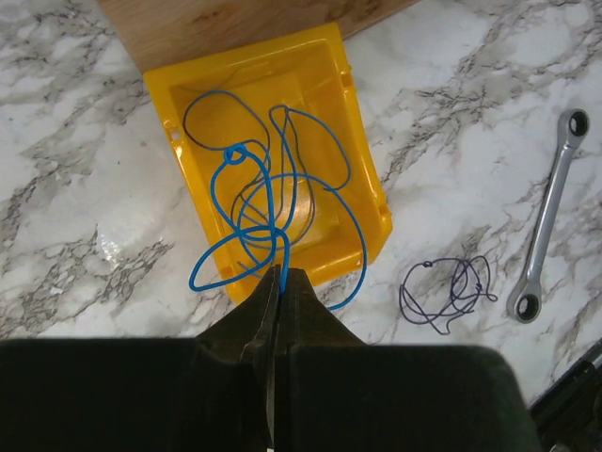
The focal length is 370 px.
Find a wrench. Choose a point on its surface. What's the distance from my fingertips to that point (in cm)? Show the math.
Where the fingertips would meet: at (287, 277), depth ≈ 14.9 cm
Wrench: at (523, 305), depth ≈ 39.6 cm
Forward = object depth − fingertip depth = 39.6 − 14.9 = 24.7 cm
Right of the fingertips ≈ 24.5 cm
Down from the fingertips ≈ 6.3 cm
Total distance = √(forward² + right² + down²) = √(24.7² + 24.5² + 6.3²) = 35.4 cm
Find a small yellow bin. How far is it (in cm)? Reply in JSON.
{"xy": [299, 71], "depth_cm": 28.1}
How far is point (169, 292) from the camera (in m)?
0.299
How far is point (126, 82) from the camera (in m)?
0.278
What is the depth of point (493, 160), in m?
0.370
